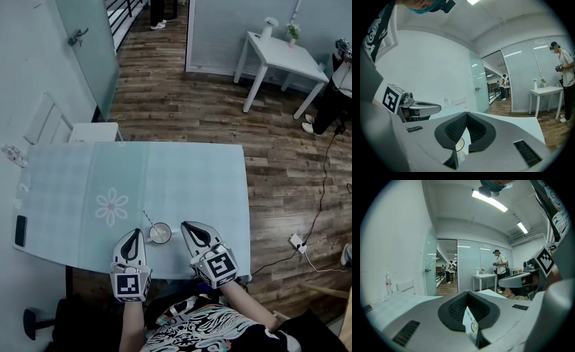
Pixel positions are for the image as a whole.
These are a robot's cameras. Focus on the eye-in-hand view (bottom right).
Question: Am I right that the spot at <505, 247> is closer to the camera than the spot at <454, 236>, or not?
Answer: no

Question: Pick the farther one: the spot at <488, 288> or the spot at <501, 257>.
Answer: the spot at <488, 288>

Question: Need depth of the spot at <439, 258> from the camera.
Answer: approximately 3.73 m

